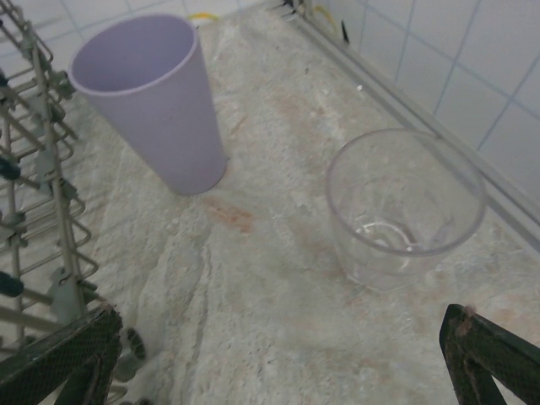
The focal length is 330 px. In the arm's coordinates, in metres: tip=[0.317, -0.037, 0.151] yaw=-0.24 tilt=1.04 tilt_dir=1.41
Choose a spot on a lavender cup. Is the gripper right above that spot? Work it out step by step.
Lavender cup: at (152, 101)
Spot straight below the gripper: (308, 376)
Gap right in the image: about -0.081 m
Gap up in the image: about 0.138 m
Image right, in the arm's axes = (cos(yaw), sin(yaw)) = (cos(-0.24), sin(-0.24)) = (0.971, -0.238)
Image up, in the arm's axes = (-sin(yaw), cos(yaw)) = (0.238, 0.971)
Move = gap right * image right + gap up * image up = -0.081 * (0.971, -0.238) + 0.138 * (0.238, 0.971) = (-0.046, 0.153) m
New position = tip + move = (0.317, -0.037) + (-0.046, 0.153) = (0.271, 0.116) m
Distance to move = sqrt((-0.046)^2 + 0.153^2) = 0.160 m
Lined up (within 0.02 m)? 0.160 >= 0.02, so no
